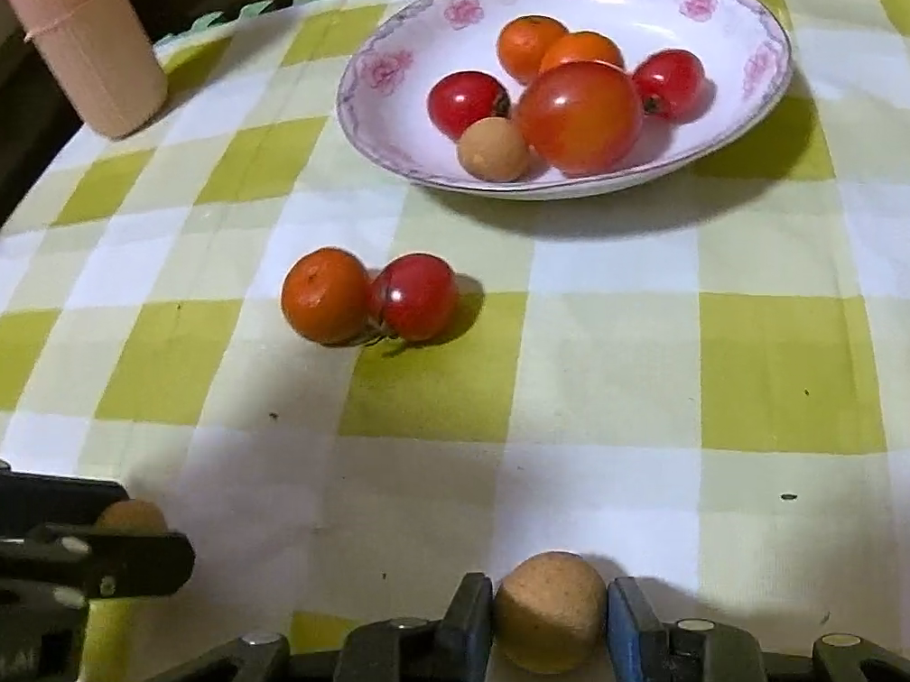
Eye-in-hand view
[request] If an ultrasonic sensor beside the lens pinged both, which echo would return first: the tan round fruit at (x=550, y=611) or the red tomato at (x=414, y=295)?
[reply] the tan round fruit
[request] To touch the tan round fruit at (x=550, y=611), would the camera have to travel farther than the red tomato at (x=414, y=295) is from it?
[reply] no
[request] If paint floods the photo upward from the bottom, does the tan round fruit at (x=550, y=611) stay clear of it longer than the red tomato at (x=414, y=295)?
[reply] no
